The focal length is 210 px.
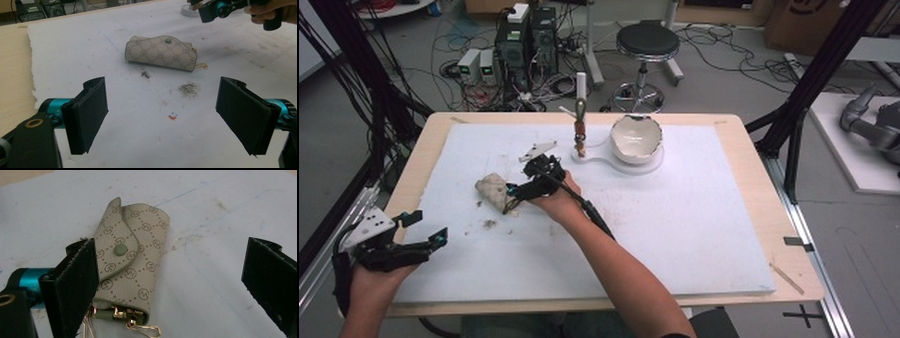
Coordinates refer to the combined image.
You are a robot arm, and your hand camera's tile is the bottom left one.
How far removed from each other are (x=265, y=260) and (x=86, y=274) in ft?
0.267

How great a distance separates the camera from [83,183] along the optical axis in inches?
10.52

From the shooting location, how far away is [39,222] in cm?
22.5

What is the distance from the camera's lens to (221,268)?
0.604 ft

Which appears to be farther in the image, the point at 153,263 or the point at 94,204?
the point at 94,204

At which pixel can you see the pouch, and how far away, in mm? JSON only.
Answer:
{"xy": [131, 259], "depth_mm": 151}

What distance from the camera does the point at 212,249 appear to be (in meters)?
0.197

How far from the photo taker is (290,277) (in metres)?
0.076

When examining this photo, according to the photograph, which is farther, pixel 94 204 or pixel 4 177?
pixel 4 177

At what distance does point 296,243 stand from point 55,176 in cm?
29.6

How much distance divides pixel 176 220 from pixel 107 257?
0.326 feet

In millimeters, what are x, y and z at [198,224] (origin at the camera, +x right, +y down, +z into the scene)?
(53, -32, 219)

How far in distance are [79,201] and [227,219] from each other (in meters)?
0.170

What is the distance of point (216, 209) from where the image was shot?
0.764ft

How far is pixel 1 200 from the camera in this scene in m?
0.250

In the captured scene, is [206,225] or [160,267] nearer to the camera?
[160,267]

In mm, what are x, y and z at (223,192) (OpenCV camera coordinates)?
(93, -74, 251)

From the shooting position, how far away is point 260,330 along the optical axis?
0.488 ft
